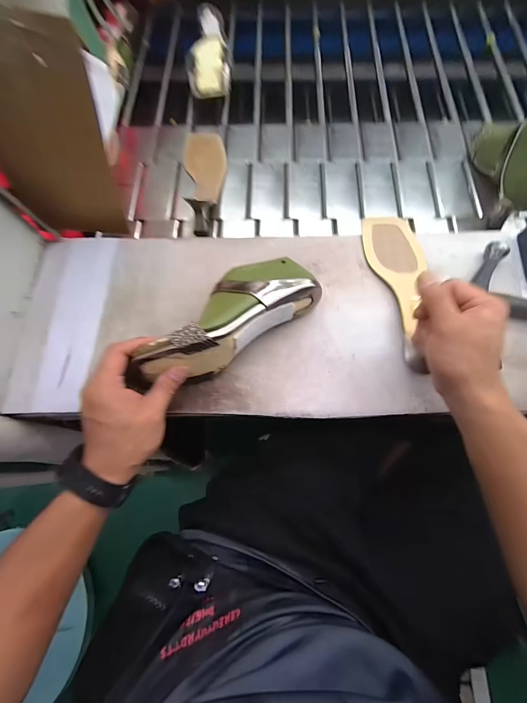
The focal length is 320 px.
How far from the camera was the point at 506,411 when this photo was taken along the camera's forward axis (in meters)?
0.280

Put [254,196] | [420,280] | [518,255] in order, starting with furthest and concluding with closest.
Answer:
[254,196] > [518,255] > [420,280]

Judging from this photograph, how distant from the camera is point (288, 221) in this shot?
52.9 centimetres

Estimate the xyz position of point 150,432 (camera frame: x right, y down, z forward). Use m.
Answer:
(-0.111, 0.078, 0.324)

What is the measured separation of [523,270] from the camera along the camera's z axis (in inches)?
16.64

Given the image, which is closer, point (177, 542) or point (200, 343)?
point (200, 343)

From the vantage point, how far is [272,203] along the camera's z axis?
540 mm

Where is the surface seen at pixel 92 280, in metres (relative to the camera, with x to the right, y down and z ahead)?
(-0.229, -0.096, 0.436)

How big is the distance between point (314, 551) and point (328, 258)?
1.254 ft

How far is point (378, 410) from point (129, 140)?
2.190 feet

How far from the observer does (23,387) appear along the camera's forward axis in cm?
39.6

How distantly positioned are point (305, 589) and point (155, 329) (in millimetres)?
354

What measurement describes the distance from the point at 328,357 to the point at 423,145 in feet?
1.563

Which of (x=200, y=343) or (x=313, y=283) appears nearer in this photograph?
(x=200, y=343)

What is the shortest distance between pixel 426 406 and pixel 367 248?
222mm

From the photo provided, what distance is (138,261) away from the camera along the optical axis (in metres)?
0.447

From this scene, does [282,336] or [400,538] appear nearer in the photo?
[282,336]

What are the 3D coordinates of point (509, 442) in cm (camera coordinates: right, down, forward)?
(21.5, 7.9, 28.1)

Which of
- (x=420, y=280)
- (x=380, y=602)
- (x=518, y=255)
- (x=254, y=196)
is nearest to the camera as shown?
(x=420, y=280)

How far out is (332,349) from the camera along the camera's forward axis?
1.325 ft

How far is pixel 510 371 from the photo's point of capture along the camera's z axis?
15.18 inches

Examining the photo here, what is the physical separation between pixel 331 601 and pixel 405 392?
24.4cm

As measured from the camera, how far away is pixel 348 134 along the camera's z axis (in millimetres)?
590
